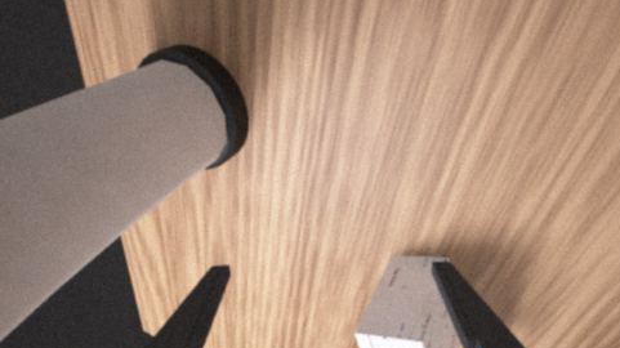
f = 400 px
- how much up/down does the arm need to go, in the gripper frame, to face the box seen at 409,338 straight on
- 3.9 inches down
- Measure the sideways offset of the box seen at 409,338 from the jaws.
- 1.9 inches right
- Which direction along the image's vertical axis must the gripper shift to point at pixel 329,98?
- up
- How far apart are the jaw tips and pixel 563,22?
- roughly 6.6 inches
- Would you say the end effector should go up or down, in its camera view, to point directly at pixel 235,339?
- down
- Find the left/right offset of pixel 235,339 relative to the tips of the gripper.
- 4.5 inches left
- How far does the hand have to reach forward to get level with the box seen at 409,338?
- roughly 2.9 inches
